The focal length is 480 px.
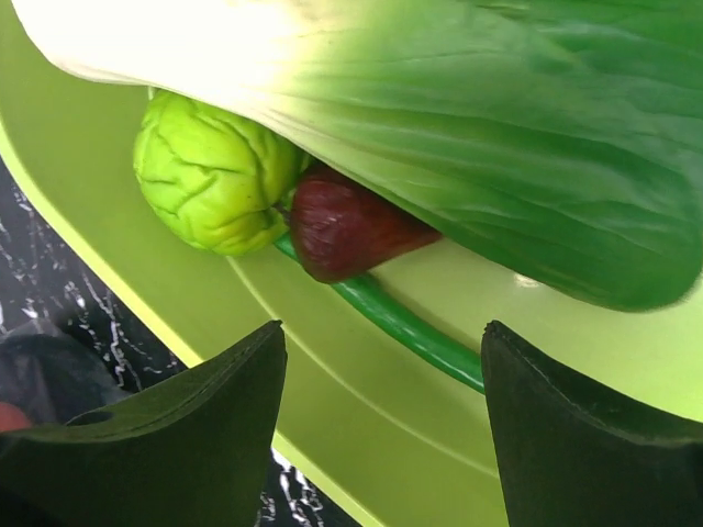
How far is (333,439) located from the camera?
0.182 metres

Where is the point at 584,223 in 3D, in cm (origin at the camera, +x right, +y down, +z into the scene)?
(6.9, -1.2, 13.6)

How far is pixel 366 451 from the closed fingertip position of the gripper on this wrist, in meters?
0.063

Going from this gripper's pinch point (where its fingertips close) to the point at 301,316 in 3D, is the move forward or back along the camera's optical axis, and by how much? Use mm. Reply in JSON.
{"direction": "forward", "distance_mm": 64}

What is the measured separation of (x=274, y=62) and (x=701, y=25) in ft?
0.382

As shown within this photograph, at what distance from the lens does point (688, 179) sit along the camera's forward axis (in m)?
0.125

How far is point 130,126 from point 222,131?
7.1cm

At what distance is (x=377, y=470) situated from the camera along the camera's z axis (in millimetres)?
181

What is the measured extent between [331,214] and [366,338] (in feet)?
0.223

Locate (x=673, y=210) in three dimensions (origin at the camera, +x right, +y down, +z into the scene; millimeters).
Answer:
(92, -15, 129)

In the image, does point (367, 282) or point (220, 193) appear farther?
point (367, 282)

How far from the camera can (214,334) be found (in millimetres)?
190

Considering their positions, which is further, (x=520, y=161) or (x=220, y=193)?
(x=220, y=193)

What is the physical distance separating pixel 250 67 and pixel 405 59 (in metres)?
0.048

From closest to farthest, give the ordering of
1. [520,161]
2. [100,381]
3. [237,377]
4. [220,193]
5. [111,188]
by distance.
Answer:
[237,377] < [520,161] < [220,193] < [111,188] < [100,381]

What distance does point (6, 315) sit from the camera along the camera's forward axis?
0.373 m

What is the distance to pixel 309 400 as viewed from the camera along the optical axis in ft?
0.618

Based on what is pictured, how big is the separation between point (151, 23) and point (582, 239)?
0.146m

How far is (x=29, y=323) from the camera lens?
364 mm

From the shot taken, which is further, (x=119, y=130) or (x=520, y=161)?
(x=119, y=130)

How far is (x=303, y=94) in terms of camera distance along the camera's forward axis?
0.469 feet

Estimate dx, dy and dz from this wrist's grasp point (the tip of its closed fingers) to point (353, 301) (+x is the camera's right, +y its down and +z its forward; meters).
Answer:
(-0.009, -0.003, 0.072)

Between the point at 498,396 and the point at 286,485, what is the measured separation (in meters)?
0.229

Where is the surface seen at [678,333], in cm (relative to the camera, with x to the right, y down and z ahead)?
(13.0, 2.8, 17.8)

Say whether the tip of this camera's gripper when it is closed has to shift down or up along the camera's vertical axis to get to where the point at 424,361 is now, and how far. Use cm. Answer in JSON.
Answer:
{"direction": "down", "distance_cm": 2.6}

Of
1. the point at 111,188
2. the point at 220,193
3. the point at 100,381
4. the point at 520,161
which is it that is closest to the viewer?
the point at 520,161

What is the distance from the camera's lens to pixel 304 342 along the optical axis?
206 mm
